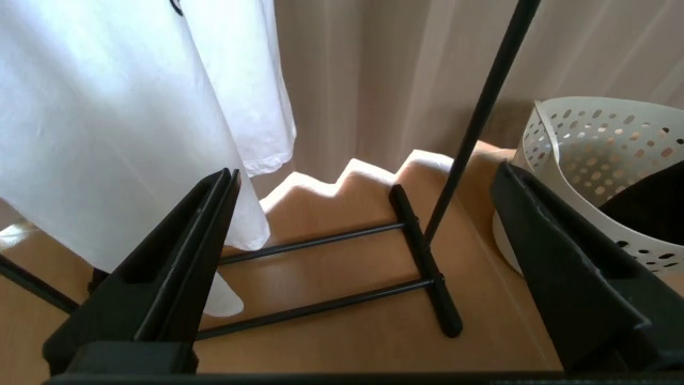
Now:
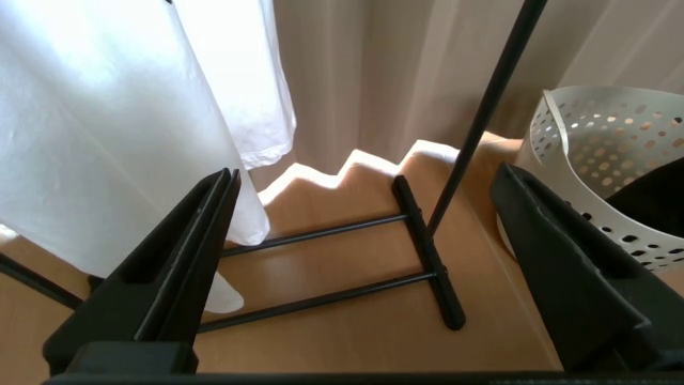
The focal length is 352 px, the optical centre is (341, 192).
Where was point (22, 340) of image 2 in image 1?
[20, 348]
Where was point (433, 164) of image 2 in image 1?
[429, 173]
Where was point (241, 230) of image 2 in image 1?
[241, 234]
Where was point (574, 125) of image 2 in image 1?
[566, 136]
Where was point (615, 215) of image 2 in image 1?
[607, 222]
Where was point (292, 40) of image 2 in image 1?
[292, 52]
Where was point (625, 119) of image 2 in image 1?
[615, 129]
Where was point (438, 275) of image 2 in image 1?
[435, 282]
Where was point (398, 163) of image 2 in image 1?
[394, 172]
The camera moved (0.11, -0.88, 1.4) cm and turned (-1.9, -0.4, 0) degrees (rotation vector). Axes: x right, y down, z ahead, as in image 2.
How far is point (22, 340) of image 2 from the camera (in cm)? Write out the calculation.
In image 1: (20, 348)
Lens distortion: small
Without the rotation = (20, 348) rotated by (1.9, 0.4, 0) degrees = (29, 333)
Parallax in x = 29 − 22 = 7 px, too small to triangulate
Depth by eye ≈ 75.0 cm
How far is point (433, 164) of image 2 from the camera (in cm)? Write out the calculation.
In image 1: (429, 173)
Lens distortion: small
Without the rotation = (429, 173) rotated by (1.9, 0.4, 0) degrees = (432, 161)
Parallax in y = 161 − 164 = -3 px, too small to triangulate
Depth by eye ≈ 106.2 cm
